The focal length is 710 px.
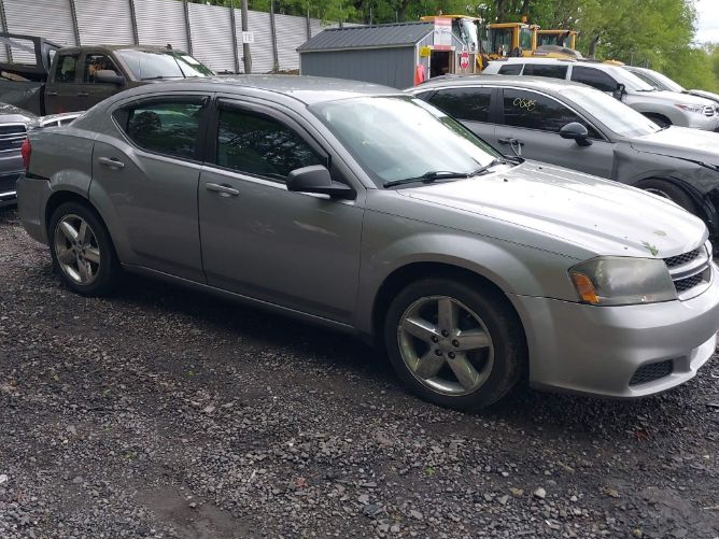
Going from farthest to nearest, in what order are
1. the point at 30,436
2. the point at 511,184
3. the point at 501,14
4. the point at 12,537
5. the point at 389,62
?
the point at 501,14 > the point at 389,62 > the point at 511,184 > the point at 30,436 > the point at 12,537

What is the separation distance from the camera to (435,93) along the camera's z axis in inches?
319

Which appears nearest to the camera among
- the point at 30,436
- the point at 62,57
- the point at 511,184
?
the point at 30,436

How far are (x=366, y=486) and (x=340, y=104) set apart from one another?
7.70 feet

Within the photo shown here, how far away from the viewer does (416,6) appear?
38042 mm

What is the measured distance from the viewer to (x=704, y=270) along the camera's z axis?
380 cm

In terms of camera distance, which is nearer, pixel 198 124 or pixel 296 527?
pixel 296 527

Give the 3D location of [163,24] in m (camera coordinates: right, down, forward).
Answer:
(-7.22, -9.02, 25.51)

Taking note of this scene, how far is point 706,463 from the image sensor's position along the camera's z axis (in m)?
3.33

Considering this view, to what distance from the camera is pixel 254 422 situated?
356 centimetres

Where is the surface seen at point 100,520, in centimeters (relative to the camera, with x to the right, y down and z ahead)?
(-103, 100, 279)

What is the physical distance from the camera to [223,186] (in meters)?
4.26

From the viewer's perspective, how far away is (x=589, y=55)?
50.2 m

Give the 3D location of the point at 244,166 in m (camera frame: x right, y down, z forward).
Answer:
(-0.70, -0.63, 4.26)

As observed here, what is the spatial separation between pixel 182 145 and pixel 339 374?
71.3 inches

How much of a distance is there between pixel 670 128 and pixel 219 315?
5.67 m

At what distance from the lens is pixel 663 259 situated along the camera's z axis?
348 cm

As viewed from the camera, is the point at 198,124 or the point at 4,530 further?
the point at 198,124

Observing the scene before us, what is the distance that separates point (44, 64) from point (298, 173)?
10.2m

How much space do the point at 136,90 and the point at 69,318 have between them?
1679mm

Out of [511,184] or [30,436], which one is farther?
[511,184]

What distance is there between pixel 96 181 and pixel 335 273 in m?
2.07

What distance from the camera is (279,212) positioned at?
4047mm
